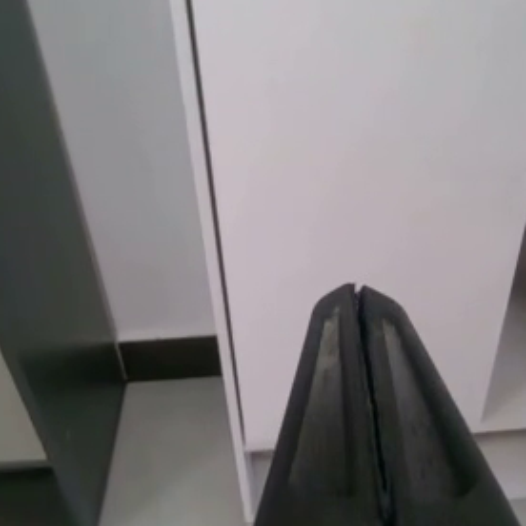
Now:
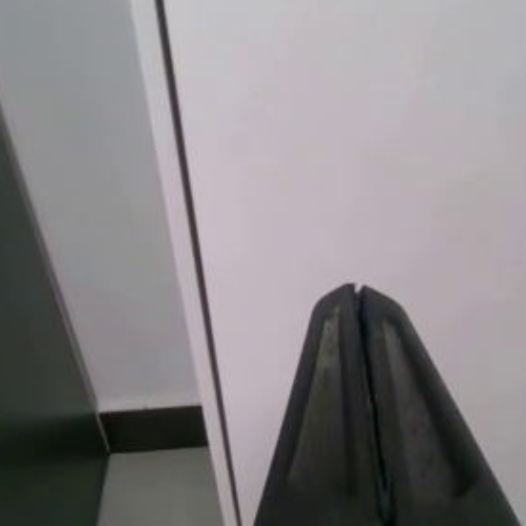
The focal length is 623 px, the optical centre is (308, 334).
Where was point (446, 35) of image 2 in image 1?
out of view
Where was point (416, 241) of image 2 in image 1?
[366, 141]
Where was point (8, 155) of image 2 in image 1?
[50, 108]
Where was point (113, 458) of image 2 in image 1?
[129, 386]
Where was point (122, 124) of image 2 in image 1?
[143, 83]
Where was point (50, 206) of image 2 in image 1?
[82, 154]
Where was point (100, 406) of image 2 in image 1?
[119, 336]
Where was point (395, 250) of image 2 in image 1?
[351, 149]
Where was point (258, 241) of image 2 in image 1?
[249, 140]
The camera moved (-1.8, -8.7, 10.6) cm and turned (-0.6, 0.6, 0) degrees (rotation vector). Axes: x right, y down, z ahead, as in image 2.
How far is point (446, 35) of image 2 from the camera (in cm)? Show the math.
In image 1: out of view, so can't triangulate
Depth by eye ≈ 24.4 cm
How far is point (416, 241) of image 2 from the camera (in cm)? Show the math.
In image 1: (366, 141)
Lens distortion: small
Without the rotation = (366, 141) rotated by (0.6, -0.6, 0) degrees = (360, 134)
Disparity in y = 134 − 241 = -107 px
Pixels from centre = 134 − 334 = -200 px
Depth = (focal length × move down − pixels from centre × move ahead) / disparity = (623 × (-8.7) − (-200) × 10.6) / (-107) = (-5420.1 − (-2120)) / (-107) = -3300.1 / (-107) = 30.8 cm
